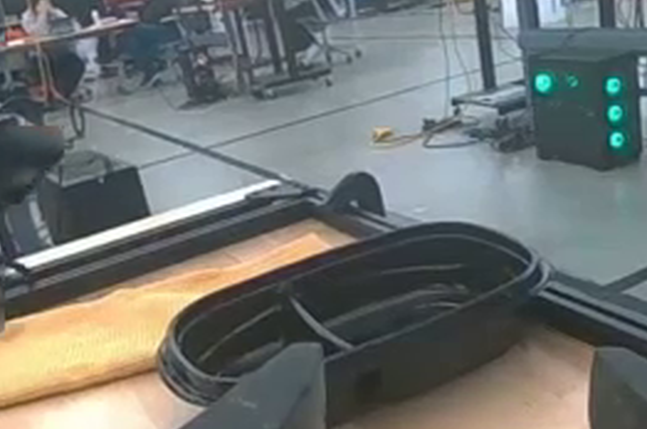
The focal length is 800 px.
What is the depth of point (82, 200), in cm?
242.2
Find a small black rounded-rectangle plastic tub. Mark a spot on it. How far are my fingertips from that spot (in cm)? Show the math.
Where the fingertips would meet: at (456, 405), depth: about 10.9 cm
Small black rounded-rectangle plastic tub: at (406, 299), depth: about 55.5 cm
Forward = object depth - fingertip depth = 55.5 - 10.9 = 44.6 cm
Right of the fingertips: about 0.9 cm
Down from the fingertips: about 0.2 cm
Distance = sqrt(forward^2 + right^2 + down^2) = sqrt(44.6^2 + 0.9^2 + 0.2^2) = 44.6 cm
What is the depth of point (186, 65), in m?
4.767
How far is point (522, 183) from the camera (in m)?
3.388
